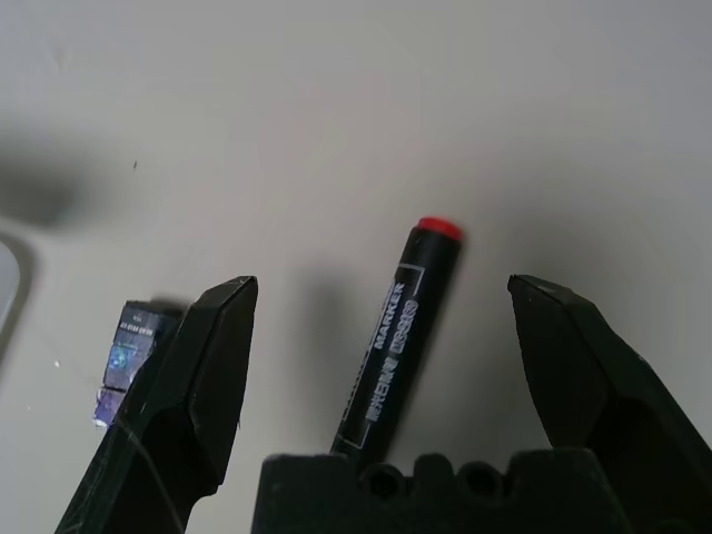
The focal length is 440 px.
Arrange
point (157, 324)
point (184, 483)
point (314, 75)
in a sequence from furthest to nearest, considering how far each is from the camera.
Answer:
point (314, 75), point (157, 324), point (184, 483)

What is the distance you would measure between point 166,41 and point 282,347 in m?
0.134

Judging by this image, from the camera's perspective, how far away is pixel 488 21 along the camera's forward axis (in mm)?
172

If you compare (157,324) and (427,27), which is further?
(427,27)

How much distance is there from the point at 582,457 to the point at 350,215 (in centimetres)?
11.6

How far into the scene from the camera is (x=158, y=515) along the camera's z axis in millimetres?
71

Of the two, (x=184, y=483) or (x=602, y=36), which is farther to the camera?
(x=602, y=36)

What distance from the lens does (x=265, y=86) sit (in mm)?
173

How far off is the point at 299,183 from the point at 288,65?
0.162 feet

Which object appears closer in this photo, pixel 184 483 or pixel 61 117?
pixel 184 483

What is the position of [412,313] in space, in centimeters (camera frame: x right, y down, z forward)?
(2.0, 1.6, 14.5)

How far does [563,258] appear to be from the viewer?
0.157m

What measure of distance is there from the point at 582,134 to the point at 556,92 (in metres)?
0.019

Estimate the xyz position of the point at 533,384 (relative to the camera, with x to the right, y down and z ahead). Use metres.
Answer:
(0.046, 0.030, 0.109)

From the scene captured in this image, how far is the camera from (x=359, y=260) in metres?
0.161

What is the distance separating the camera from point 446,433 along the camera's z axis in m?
0.150

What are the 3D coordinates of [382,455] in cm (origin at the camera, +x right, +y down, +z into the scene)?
(1.0, 6.2, 14.3)

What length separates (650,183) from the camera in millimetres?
159

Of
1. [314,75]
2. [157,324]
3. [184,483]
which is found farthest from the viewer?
[314,75]

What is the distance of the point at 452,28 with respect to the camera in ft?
0.564

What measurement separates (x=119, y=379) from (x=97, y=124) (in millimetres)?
103

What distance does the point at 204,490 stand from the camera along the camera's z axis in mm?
87

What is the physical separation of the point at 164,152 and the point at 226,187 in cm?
3.0
